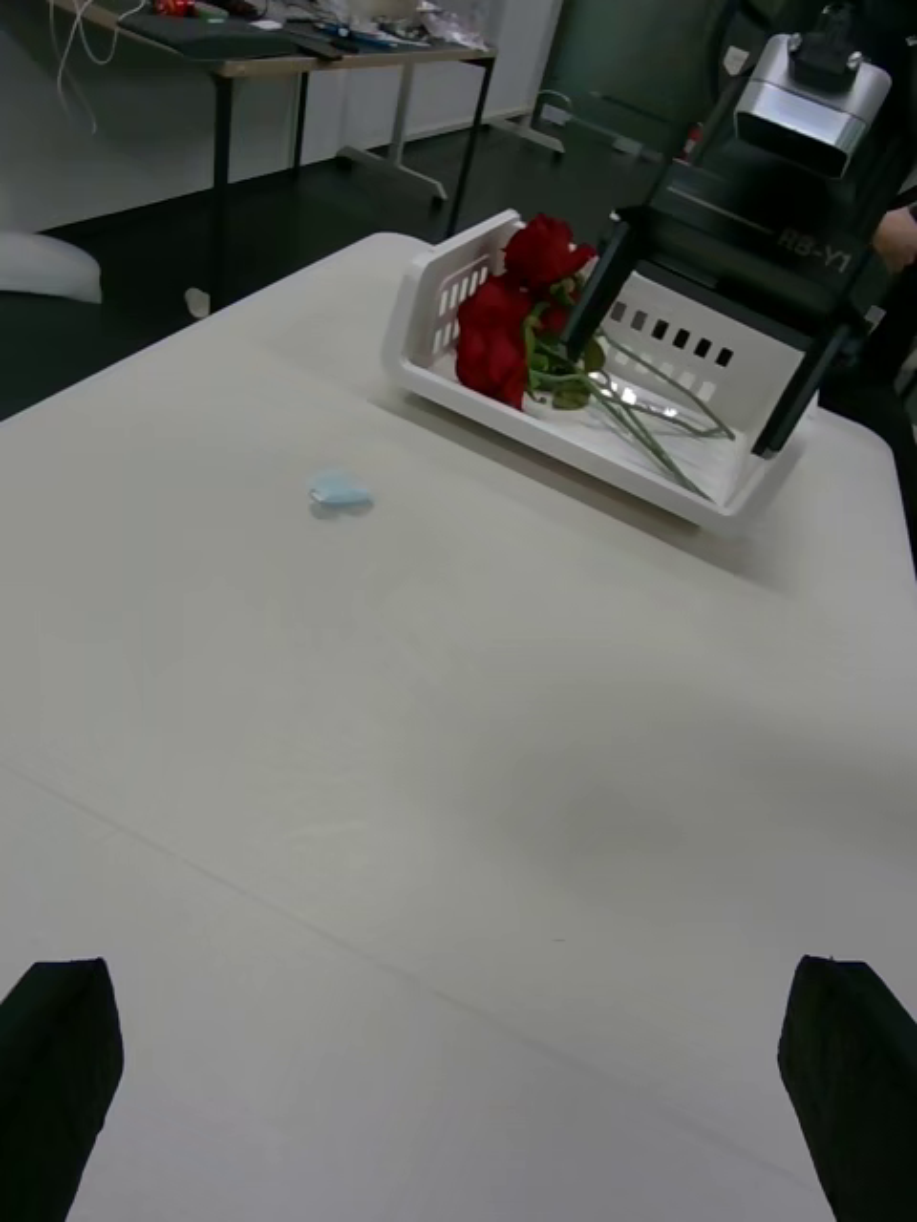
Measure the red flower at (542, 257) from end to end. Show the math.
Actual size ~ 7.1 cm
Edge pixels: (519, 283), (570, 228)
Apparent size = sqrt((570 - 519)**2 + (283 - 228)**2) = 75 px
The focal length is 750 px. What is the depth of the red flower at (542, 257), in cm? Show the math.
Distance = focal length * actual size / apparent size = 750 * 7.1 / 75 = 71.0 cm
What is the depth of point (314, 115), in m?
3.184
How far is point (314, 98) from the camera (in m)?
3.131
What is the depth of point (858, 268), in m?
0.291
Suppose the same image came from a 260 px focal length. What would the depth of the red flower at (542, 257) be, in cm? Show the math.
Distance = focal length * actual size / apparent size = 260 * 7.1 / 75 = 24.6 cm
